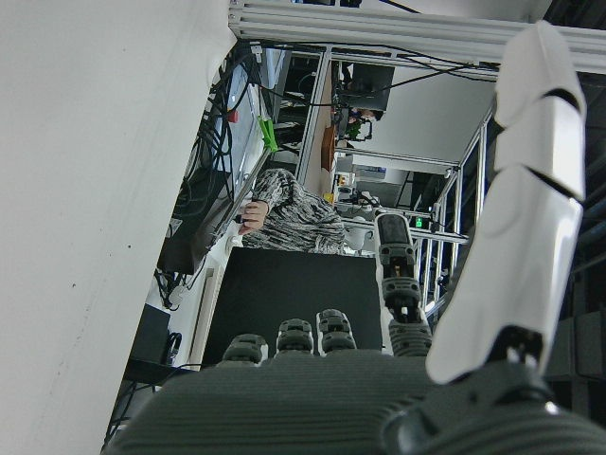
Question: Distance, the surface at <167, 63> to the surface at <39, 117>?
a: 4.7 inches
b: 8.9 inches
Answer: b

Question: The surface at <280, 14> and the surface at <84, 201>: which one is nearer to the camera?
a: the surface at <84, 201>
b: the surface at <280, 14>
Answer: a

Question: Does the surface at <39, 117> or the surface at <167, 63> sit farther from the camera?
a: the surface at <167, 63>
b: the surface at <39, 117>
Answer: a

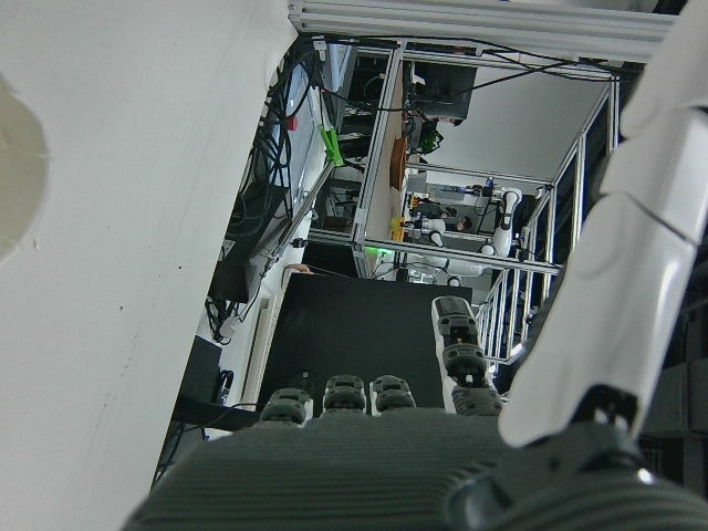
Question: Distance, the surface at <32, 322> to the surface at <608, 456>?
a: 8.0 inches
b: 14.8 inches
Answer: b

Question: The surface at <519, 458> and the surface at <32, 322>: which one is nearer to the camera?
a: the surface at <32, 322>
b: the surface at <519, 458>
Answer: b

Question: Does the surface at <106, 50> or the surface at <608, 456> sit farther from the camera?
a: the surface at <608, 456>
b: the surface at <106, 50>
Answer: b

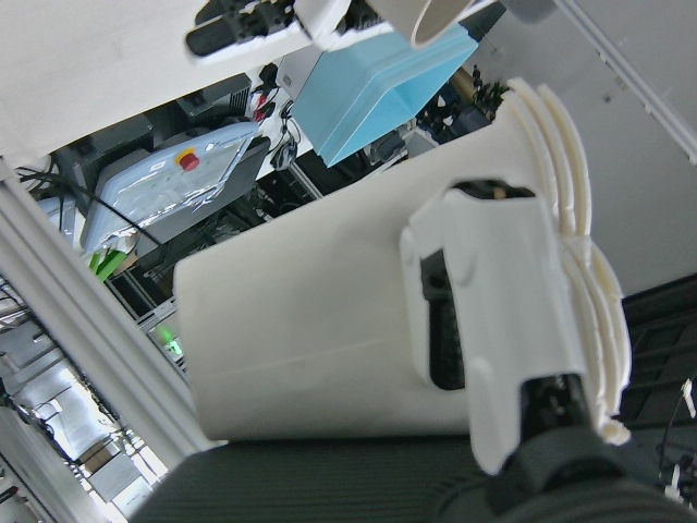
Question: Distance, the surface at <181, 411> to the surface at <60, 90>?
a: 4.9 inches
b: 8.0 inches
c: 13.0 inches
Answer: c

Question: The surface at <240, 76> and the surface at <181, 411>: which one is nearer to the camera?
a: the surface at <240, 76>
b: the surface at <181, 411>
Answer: b

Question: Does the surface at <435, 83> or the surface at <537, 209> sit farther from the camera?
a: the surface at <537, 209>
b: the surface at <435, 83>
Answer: b

